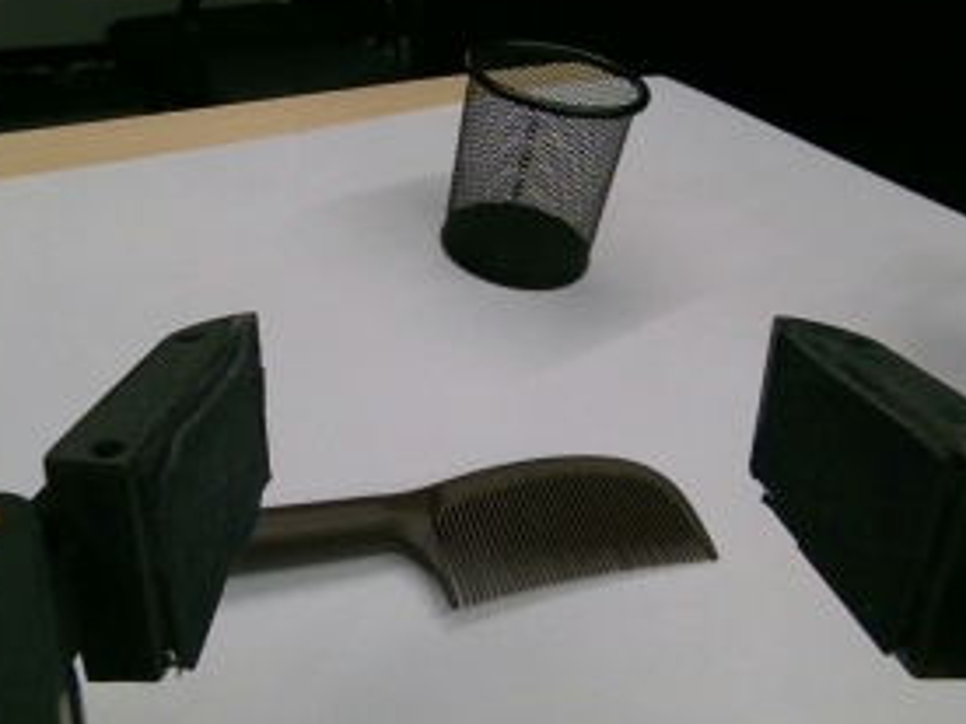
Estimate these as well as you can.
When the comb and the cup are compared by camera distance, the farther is the cup.
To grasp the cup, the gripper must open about 7.5 centimetres.
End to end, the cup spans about 13.0 centimetres.
